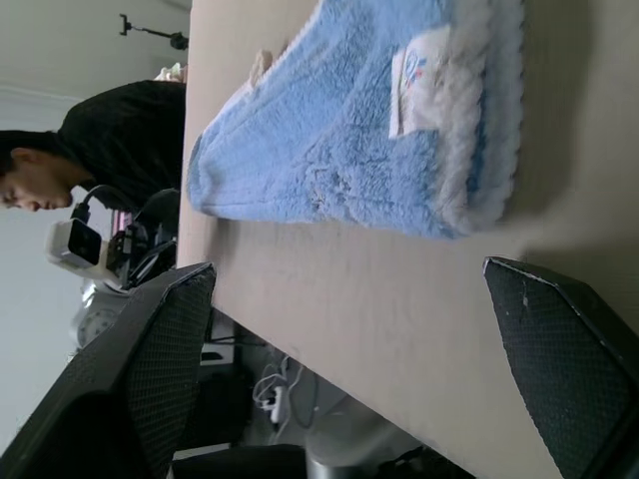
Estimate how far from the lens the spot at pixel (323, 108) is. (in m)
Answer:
The estimated depth of the spot at pixel (323, 108) from the camera is 0.150 m.
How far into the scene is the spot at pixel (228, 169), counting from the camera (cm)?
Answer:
The depth of the spot at pixel (228, 169) is 25.8 cm.
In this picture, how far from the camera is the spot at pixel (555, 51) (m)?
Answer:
The spot at pixel (555, 51) is at a depth of 0.086 m.
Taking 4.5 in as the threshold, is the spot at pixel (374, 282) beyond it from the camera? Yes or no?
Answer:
yes
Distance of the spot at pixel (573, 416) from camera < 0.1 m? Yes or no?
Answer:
yes
